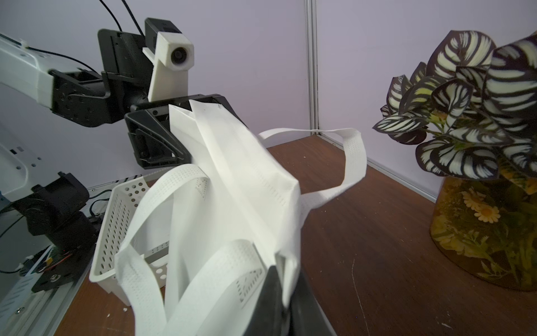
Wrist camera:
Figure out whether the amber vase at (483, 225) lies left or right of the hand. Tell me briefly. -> From what I can see, right.
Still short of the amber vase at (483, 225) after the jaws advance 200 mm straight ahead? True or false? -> False
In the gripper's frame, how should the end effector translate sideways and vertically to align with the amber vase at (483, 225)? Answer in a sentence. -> It's 271 mm to the right and 86 mm down.
